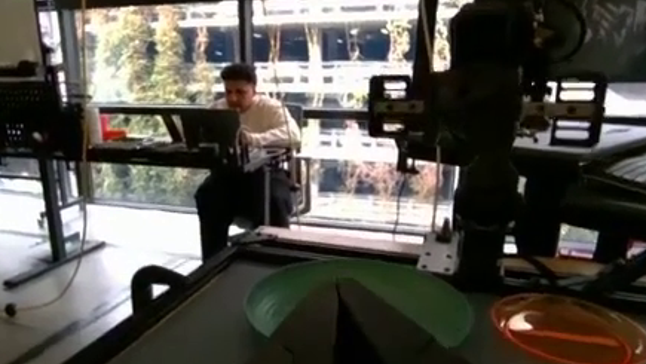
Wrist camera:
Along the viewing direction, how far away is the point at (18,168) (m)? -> 3.54 m
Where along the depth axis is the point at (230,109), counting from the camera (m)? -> 2.35 m
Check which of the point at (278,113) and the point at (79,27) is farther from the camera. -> The point at (79,27)
